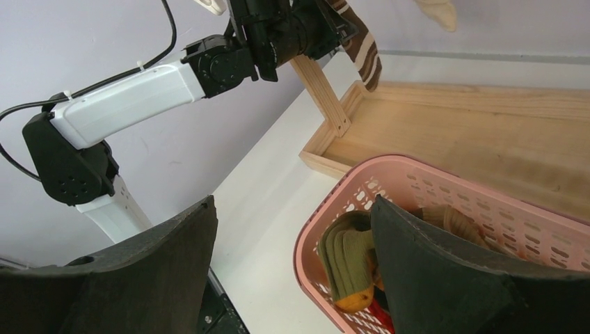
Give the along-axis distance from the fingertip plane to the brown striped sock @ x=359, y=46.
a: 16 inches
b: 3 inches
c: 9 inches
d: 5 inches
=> a: 16 inches
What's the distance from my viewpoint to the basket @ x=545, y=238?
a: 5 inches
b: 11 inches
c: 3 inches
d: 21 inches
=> b: 11 inches
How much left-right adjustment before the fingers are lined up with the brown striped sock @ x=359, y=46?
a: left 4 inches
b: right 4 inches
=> b: right 4 inches
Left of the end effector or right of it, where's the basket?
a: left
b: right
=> b: right
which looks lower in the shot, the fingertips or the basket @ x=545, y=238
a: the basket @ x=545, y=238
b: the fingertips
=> a: the basket @ x=545, y=238
